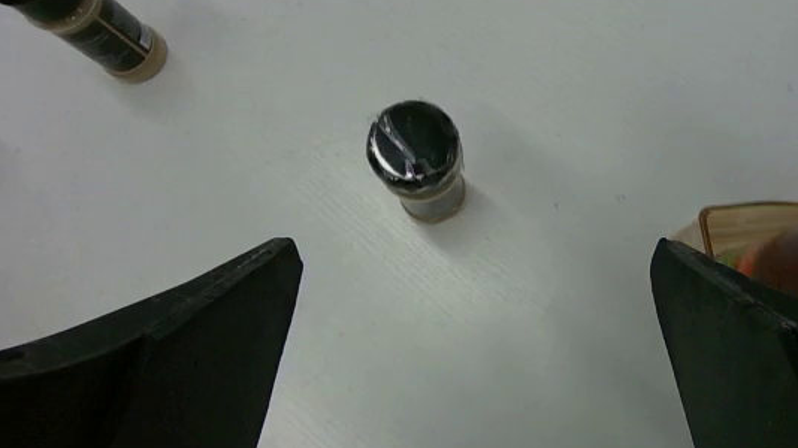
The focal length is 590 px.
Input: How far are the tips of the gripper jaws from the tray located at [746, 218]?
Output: 18.4 centimetres
